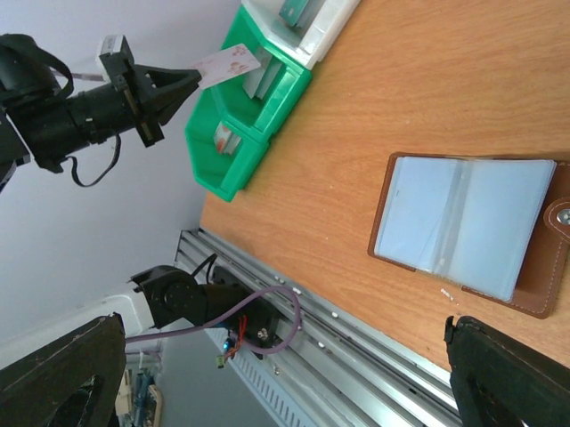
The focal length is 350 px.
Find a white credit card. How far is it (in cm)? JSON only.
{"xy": [234, 61], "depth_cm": 45.8}
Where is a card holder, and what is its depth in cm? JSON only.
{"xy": [539, 279], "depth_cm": 22.3}
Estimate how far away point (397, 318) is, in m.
0.314
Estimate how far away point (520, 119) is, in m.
0.255
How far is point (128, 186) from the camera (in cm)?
71.0
